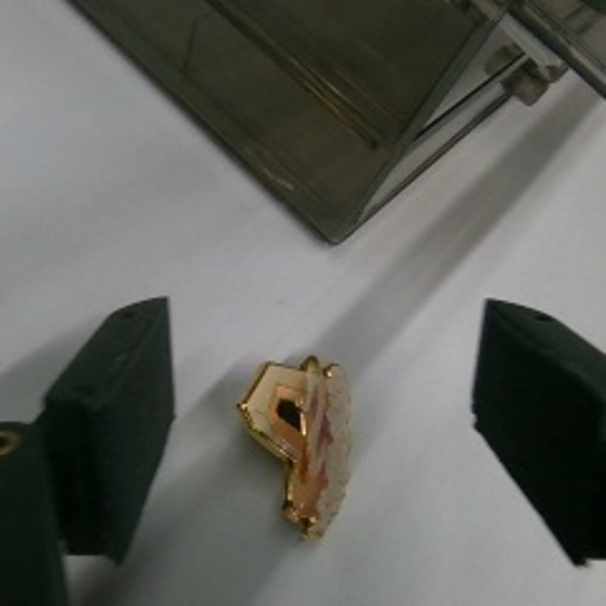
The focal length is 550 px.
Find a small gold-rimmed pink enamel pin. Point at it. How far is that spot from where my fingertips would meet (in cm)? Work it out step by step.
Where the fingertips would meet: at (324, 339), depth ≈ 11.4 cm
Small gold-rimmed pink enamel pin: at (294, 407), depth ≈ 11.5 cm
Ahead = object depth - fingertip depth = 11.5 - 11.4 = 0.1 cm
Right of the fingertips ≈ -0.6 cm
Down from the fingertips ≈ 1.4 cm
Total distance = √(ahead² + right² + down²) = √(0.1² + (-0.6)² + 1.4²) = 1.5 cm
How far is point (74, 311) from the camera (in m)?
0.119
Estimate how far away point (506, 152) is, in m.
0.203
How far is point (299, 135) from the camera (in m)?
0.133
